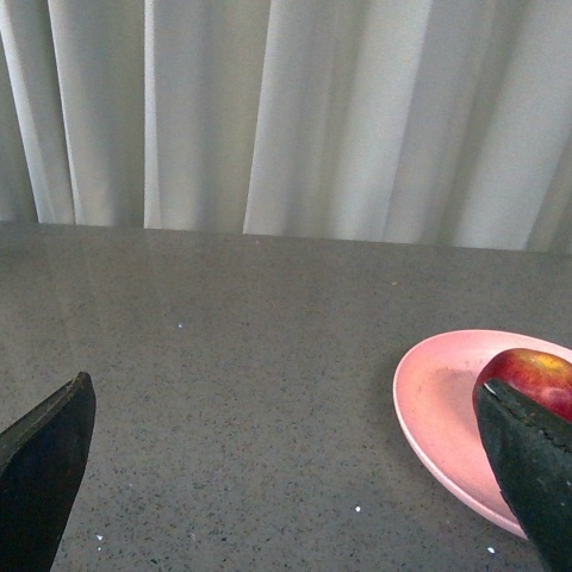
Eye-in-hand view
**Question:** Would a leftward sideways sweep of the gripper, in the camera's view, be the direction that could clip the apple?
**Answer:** no

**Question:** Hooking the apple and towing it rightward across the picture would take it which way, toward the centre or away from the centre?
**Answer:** away from the centre

